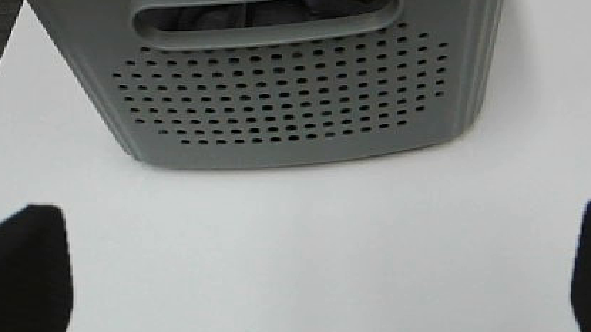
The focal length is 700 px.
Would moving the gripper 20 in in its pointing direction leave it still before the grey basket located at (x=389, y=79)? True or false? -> False.
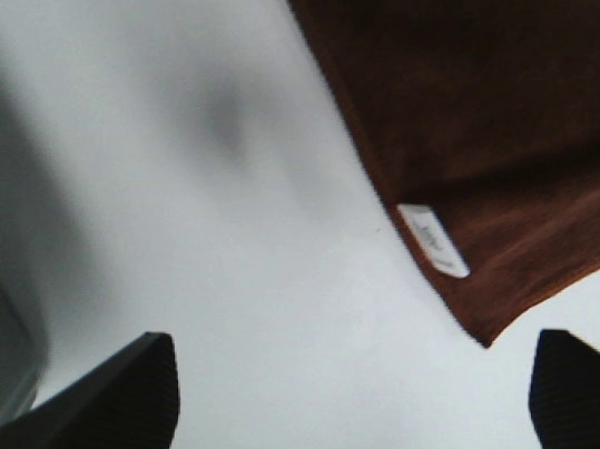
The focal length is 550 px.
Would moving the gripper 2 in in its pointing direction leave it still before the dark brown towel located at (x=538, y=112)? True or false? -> True.
